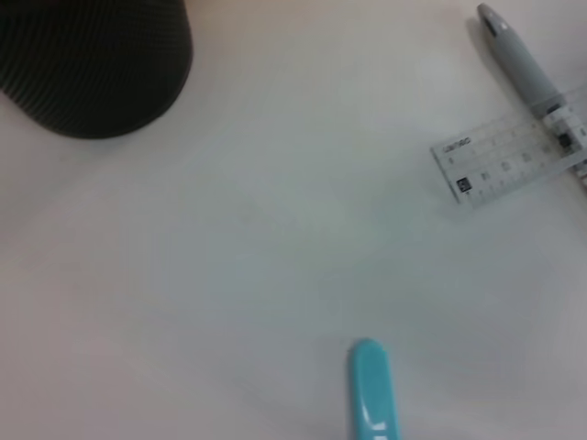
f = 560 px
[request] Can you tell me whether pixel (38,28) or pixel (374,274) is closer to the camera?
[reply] Pixel (38,28).
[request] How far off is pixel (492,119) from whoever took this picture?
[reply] 24.2 cm.
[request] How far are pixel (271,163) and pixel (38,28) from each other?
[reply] 10.7 cm.
